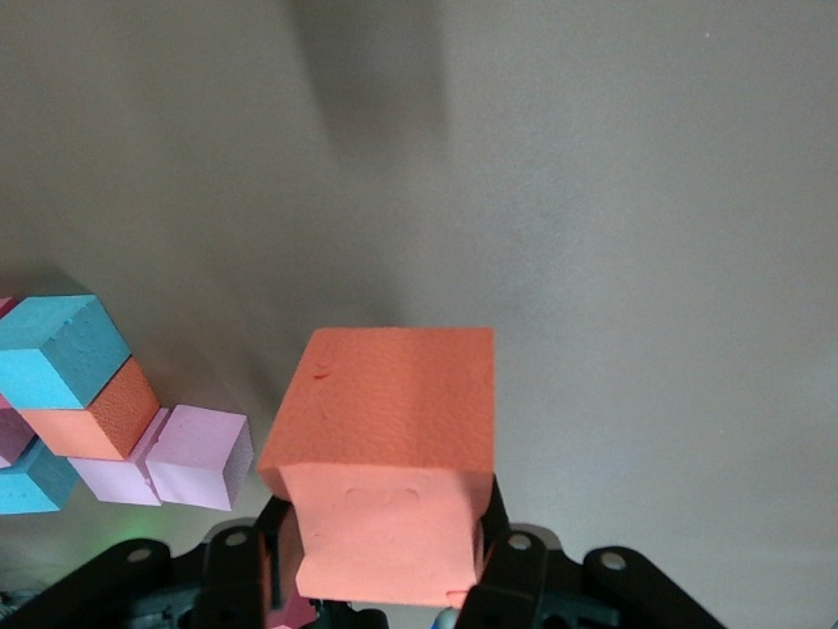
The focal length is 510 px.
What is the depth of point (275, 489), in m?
0.130
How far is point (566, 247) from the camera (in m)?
0.310
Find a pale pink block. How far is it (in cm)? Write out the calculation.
Pixel: (199, 461)
Opposite edges: (192, 505), (207, 411)
Apparent span = √((207 − 192)² + (505 − 411)²) = 95 px
True span ≈ 8.1 cm
Distance from the camera = focal length × true span / apparent span = 510 × 8.1 / 95 = 43.5 cm
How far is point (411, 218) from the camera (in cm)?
30.9
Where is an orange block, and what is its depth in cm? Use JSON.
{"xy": [102, 431], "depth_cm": 38.2}
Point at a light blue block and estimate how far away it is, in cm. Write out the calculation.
Pixel: (62, 346)
Opposite edges: (64, 296), (64, 408)
Apparent span = 408 − 296 = 112 px
True span ≈ 8.1 cm
Distance from the camera = focal length × true span / apparent span = 510 × 8.1 / 112 = 36.9 cm
